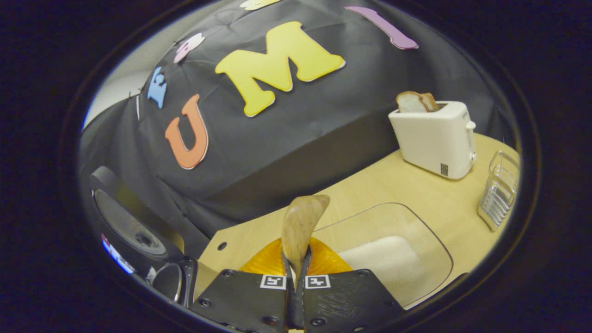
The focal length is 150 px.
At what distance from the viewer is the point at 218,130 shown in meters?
0.488

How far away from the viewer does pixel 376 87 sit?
1.028ft

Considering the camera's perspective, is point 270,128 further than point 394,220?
Yes

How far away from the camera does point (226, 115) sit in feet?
1.494

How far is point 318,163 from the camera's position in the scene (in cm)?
49.4

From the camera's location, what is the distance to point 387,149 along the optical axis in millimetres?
433

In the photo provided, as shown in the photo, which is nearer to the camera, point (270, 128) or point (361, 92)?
point (361, 92)

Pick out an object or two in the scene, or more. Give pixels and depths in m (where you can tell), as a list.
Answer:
- spoon [300, 226]: 0.101 m
- ribbed holder [499, 189]

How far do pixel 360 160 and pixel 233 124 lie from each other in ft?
1.481

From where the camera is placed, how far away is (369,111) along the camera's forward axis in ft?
1.193

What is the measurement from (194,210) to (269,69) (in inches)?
33.95

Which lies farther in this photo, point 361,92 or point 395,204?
point 361,92

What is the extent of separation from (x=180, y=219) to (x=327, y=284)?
38.60 inches

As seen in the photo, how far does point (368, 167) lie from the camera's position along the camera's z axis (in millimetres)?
487

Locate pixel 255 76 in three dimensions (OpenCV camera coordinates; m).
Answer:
(-0.116, -0.371, 0.365)

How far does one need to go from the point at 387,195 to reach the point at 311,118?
1.044 feet

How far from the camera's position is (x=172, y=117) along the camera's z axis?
0.496 metres

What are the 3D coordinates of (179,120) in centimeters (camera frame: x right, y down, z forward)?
(-52.0, -31.0, 49.8)
